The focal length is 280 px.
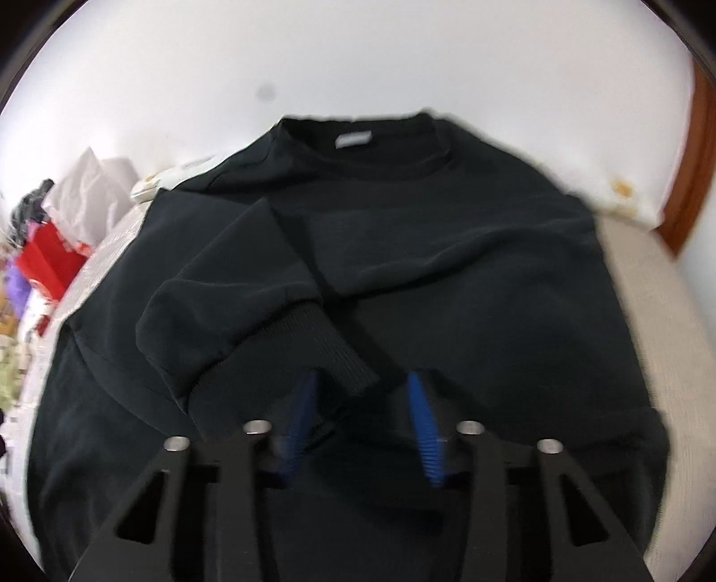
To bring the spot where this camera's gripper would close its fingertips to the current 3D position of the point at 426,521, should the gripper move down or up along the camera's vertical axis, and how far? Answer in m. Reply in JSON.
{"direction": "down", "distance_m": 0.058}

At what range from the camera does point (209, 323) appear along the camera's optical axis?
143 millimetres

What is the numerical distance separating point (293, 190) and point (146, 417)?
24.2 cm

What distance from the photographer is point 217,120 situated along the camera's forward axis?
1.029ft

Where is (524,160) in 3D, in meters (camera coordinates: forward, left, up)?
(0.233, -0.174, 0.153)

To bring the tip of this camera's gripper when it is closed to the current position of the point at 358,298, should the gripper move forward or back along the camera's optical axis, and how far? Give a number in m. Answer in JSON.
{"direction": "forward", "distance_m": 0.040}

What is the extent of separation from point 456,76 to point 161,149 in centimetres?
49.6

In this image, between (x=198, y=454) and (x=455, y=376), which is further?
(x=455, y=376)

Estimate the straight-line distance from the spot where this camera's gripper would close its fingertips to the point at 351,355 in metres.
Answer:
0.015

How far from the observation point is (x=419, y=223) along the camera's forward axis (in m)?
0.214

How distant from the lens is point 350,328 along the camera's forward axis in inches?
6.18

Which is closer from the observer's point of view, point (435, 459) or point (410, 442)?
point (435, 459)

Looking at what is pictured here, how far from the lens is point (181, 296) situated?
14.8 centimetres

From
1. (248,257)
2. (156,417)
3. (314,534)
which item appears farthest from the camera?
(248,257)

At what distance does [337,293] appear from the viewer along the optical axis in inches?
6.56

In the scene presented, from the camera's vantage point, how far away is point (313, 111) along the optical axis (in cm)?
30.1

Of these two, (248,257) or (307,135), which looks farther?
(307,135)

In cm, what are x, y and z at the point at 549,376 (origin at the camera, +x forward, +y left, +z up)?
(12.4, -10.3, -4.0)

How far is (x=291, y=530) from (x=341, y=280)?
0.143 metres

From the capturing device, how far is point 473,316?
155 millimetres

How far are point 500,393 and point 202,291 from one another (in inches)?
7.11

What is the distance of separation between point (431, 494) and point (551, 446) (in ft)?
0.194

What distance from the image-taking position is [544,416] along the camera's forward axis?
0.111m

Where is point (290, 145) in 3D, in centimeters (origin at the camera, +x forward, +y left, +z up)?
(27.6, 8.5, 18.3)

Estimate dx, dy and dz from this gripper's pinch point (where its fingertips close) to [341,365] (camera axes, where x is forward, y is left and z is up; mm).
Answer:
(6, 12, 5)

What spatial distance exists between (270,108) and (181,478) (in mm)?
413

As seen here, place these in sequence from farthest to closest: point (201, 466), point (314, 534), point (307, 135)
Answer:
1. point (307, 135)
2. point (314, 534)
3. point (201, 466)
